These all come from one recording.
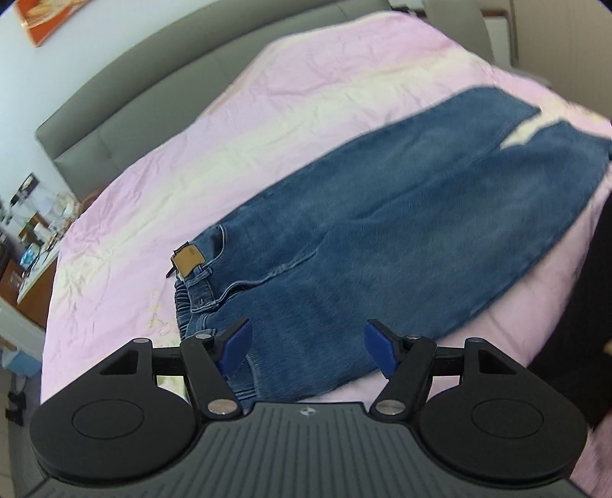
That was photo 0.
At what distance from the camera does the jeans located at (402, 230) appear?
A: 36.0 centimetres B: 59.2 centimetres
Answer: A: 36.0 centimetres
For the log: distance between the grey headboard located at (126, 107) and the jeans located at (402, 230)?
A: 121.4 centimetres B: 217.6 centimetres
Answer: A: 121.4 centimetres
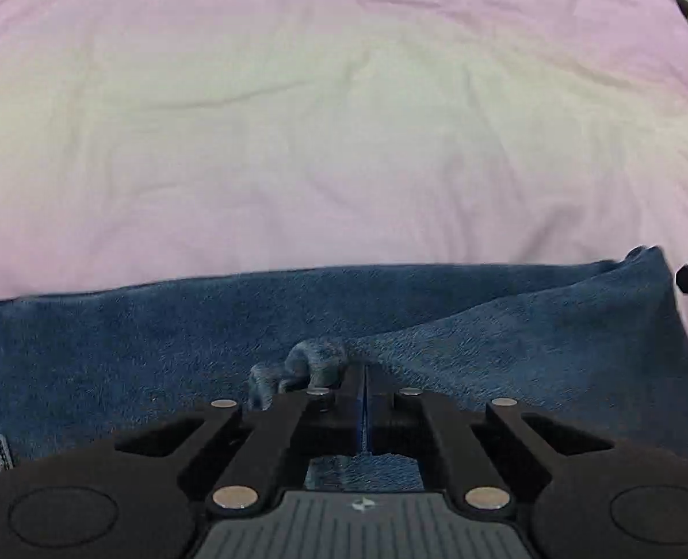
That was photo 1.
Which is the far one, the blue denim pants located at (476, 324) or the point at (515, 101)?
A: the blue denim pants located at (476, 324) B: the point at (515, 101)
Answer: B: the point at (515, 101)
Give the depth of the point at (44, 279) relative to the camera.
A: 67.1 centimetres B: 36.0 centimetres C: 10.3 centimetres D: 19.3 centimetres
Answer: D: 19.3 centimetres
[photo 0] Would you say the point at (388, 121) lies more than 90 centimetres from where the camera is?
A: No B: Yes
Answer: A: No
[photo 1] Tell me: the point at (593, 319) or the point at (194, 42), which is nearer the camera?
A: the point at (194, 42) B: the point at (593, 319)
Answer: B: the point at (593, 319)
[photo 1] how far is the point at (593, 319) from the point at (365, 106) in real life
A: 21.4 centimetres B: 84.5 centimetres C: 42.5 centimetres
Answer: A: 21.4 centimetres
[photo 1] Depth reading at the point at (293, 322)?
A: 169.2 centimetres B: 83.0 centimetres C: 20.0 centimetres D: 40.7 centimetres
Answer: C: 20.0 centimetres
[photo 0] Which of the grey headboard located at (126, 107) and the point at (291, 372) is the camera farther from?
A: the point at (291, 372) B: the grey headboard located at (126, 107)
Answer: B: the grey headboard located at (126, 107)
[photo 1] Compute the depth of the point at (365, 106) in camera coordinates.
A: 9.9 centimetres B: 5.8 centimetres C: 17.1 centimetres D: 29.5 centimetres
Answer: D: 29.5 centimetres
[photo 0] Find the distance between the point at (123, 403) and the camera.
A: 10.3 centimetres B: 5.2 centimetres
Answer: B: 5.2 centimetres
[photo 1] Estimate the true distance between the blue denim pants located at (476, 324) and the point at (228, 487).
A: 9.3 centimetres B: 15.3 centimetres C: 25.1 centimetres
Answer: B: 15.3 centimetres
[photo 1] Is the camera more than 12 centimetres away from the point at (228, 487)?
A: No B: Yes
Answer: A: No
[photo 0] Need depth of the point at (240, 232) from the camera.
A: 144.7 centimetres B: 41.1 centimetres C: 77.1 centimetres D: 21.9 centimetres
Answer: B: 41.1 centimetres
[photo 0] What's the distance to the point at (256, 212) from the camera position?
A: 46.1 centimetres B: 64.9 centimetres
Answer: A: 46.1 centimetres
